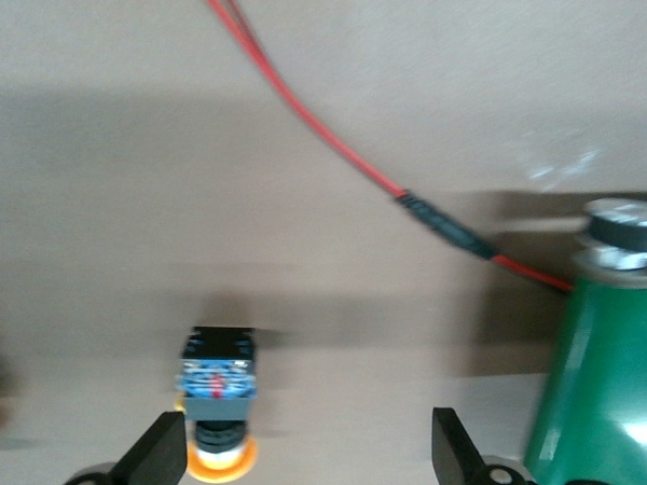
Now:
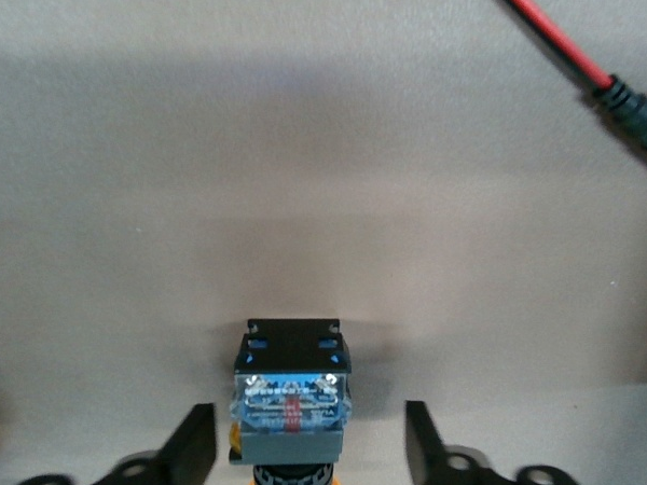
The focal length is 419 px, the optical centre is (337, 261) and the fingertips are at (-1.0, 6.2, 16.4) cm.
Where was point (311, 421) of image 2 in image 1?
[228, 390]
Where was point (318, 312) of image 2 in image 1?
[237, 322]
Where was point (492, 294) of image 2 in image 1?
[351, 314]
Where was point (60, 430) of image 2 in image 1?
[59, 401]
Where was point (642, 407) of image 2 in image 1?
[469, 394]
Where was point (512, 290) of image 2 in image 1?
[364, 311]
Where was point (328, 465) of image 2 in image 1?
[241, 422]
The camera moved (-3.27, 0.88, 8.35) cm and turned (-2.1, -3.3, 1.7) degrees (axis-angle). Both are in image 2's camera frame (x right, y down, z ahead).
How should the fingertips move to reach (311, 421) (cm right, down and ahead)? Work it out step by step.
In image 1: (228, 390)
Lens distortion: small
Corrected for the turn = (228, 390) rotated by (2.1, 3.3, -1.7) degrees = (258, 375)
Shift in x = 258 - 311 = -53 px
Pixels from centre = 258 - 337 = -79 px
Depth = (focal length * move right - pixels from centre * move ahead) / shift = (419 * (-3.27) - (-79) * 8.35) / (-53) = (-1370.13 - (-659.65)) / (-53) = -710.48 / (-53) = 13.4 cm
Right of the camera = (x - centre x) * depth / focal length = (311 - 337) * 13.4 / 419 = -0.8 cm
Down from the camera = (y - centre y) * depth / focal length = (421 - 261) * 13.4 / 419 = 5.1 cm
Offset = (right, down, depth) - fingertips = (-0.8, 5.1, 13.4) - (-1.0, 6.2, 16.4) = (0.2, -1.1, -3.0) cm
Between the fingers? maybe
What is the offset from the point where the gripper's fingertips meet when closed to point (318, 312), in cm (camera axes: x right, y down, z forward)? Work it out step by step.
In image 1: (237, 322)
Lens distortion: small
Corrected for the turn = (237, 322) rotated by (2.1, 3.3, -1.7) degrees = (264, 308)
Shift in x = 264 - 318 = -54 px
Pixels from centre = 264 - 337 = -73 px
Depth = (focal length * move right - pixels from centre * move ahead) / shift = (419 * (-3.27) - (-73) * 8.35) / (-54) = (-1370.13 - (-609.55)) / (-54) = -760.58 / (-54) = 14.1 cm
Right of the camera = (x - centre x) * depth / focal length = (318 - 337) * 14.1 / 419 = -0.6 cm
Down from the camera = (y - centre y) * depth / focal length = (312 - 261) * 14.1 / 419 = 1.7 cm
Offset = (right, down, depth) - fingertips = (-0.6, 1.7, 14.1) - (-1.0, 6.2, 16.4) = (0.4, -4.5, -2.3) cm
Between the fingers? no
